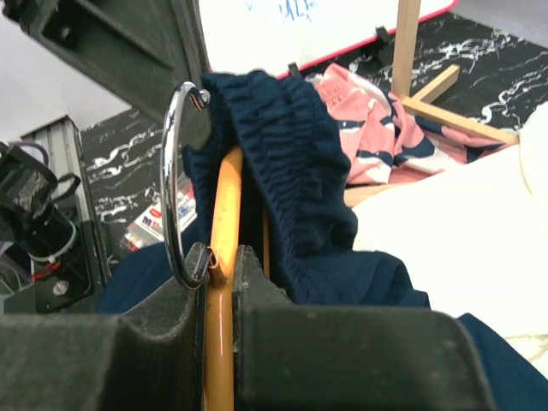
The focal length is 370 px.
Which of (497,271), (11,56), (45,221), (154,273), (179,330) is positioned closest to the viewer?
(179,330)

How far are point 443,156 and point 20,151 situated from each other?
0.478 metres

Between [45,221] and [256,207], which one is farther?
[45,221]

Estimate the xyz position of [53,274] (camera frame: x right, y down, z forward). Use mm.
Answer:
(-275, 86, 439)

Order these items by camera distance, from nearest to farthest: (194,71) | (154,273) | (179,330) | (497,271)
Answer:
(179,330) < (194,71) < (497,271) < (154,273)

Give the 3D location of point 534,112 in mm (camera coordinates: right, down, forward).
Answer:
(302, -108, 453)

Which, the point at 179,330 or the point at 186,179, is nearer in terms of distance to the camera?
the point at 179,330

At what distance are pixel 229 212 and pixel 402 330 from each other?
12.2 cm

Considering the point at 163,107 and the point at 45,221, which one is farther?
the point at 45,221

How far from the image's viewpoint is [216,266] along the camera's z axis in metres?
0.112

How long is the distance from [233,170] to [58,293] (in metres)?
0.369

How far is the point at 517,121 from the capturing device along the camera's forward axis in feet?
1.625

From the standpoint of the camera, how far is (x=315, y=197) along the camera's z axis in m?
0.204

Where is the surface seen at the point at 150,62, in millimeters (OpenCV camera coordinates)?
(-53, -61, 155)

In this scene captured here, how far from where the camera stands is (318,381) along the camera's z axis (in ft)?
0.099

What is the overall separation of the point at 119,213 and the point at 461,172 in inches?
16.32

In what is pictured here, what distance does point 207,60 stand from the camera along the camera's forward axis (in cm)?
16.2

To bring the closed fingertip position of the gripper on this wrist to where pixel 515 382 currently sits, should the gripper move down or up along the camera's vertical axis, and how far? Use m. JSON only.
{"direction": "down", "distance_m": 0.088}

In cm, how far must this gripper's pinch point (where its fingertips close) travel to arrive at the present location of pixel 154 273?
25.7

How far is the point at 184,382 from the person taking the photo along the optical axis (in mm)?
55

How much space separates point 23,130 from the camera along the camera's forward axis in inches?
26.15

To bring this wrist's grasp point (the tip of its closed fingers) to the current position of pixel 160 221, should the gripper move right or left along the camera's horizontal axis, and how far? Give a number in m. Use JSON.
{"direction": "left", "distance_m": 0.123}

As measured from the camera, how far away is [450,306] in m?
0.294

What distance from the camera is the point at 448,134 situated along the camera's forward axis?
1.471ft

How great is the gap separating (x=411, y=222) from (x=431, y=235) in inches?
0.81

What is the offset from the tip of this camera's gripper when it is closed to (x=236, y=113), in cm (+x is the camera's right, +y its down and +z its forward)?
(0.3, -6.1, 2.0)

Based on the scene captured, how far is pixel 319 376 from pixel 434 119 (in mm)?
482
